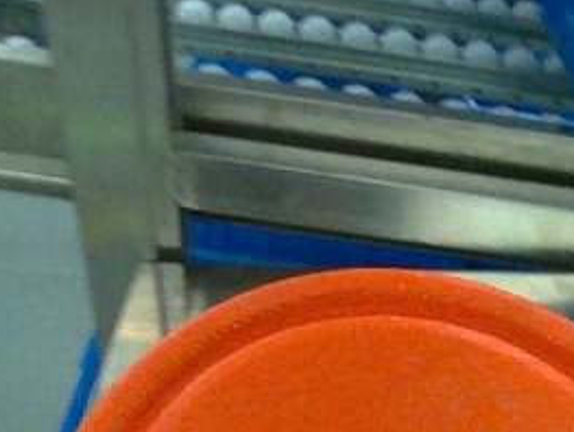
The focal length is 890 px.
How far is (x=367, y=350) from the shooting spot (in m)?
0.065

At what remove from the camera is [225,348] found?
0.216ft

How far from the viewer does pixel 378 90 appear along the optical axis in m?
0.757

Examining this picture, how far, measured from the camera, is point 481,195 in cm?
56.5

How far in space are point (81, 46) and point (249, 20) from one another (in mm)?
309

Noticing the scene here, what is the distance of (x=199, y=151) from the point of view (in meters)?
0.556

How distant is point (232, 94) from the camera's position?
586mm

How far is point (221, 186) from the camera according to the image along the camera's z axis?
56.6cm

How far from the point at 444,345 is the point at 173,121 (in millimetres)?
502

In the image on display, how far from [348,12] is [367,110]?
308 mm

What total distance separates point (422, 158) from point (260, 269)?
0.438 feet

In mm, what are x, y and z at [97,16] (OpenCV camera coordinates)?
(-108, -112, 497)

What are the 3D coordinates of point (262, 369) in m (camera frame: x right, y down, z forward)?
(-0.002, 0.012, 0.065)

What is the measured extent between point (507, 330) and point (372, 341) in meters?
0.010

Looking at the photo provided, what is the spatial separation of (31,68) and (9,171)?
0.084 meters

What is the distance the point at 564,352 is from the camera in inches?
2.59

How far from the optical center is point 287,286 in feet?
0.223

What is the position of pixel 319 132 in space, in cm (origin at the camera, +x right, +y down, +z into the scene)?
(2.1, -5.6, 59.1)
